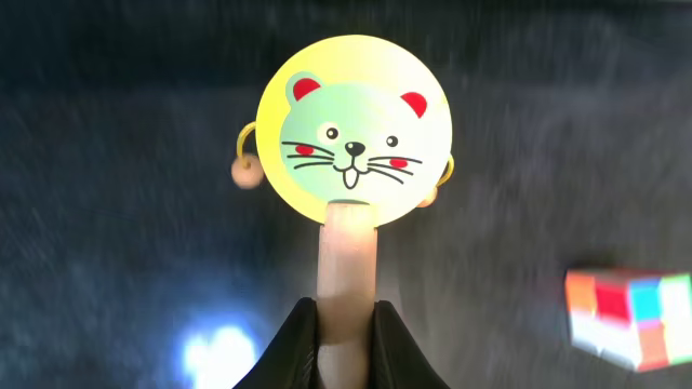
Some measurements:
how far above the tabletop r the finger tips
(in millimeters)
I'd estimate 138 mm.

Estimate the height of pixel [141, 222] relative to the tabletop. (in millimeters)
It's 0 mm up.

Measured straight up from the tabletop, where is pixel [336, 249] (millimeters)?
Its height is 156 mm.

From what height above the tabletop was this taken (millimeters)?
It's 237 mm up.

